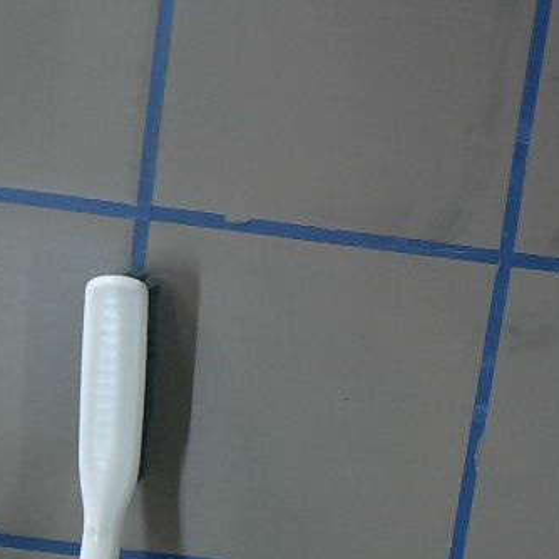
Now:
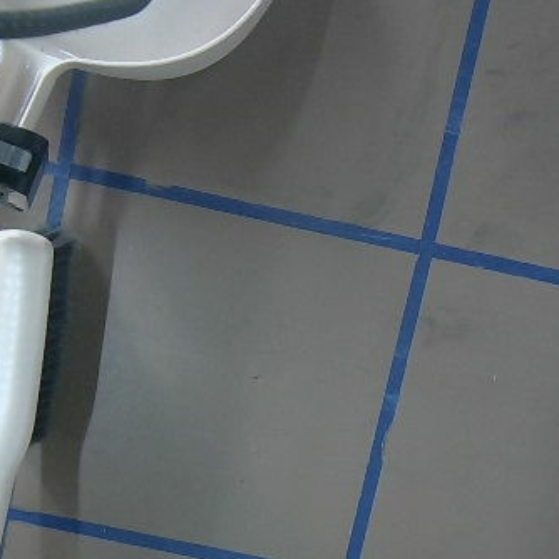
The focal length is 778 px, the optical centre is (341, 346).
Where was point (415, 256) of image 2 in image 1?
[496, 267]
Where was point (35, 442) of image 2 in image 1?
[139, 481]
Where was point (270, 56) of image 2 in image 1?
[337, 83]
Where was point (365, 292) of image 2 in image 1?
[448, 306]
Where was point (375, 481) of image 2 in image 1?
[472, 492]
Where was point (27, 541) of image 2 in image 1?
out of view
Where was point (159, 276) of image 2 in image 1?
[244, 308]
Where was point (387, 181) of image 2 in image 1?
[462, 195]
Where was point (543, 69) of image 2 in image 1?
out of view
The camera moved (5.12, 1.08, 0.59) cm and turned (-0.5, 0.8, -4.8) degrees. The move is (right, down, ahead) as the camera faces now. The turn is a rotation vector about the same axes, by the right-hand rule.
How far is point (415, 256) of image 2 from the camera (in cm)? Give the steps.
Match in image 1: (496, 267)
Lens distortion: small
Corrected for the turn = (496, 267) rotated by (0.5, -0.8, 4.8) degrees = (491, 273)
Shift in x = 491 - 415 = 76 px
Pixels from centre = 491 - 341 = 150 px
Depth = (focal length * move right - pixels from centre * move ahead) / shift = (778 * 5.12 - 150 * 0.59) / 76 = (3983.36 - 88.5) / 76 = 3894.86 / 76 = 51.2 cm
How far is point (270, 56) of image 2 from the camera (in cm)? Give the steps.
Match in image 1: (337, 83)
Lens distortion: small
Corrected for the turn = (337, 83) rotated by (0.5, -0.8, 4.8) degrees = (348, 76)
Shift in x = 348 - 270 = 78 px
Pixels from centre = 348 - 341 = 7 px
Depth = (focal length * move right - pixels from centre * move ahead) / shift = (778 * 5.12 - 7 * 0.59) / 78 = (3983.36 - 4.13) / 78 = 3979.23 / 78 = 51.0 cm
